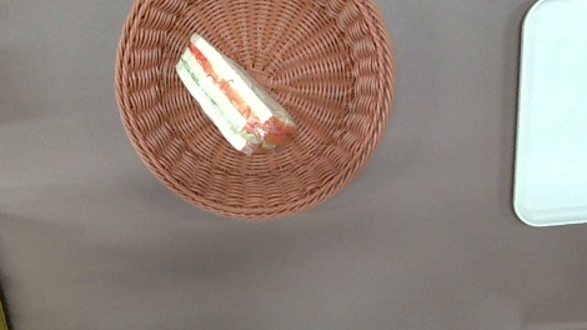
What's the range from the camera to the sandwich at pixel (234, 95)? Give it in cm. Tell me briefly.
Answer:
46.5 cm, roughly.
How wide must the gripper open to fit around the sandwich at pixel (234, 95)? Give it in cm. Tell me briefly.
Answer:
Around 5.6 cm, I'd say.
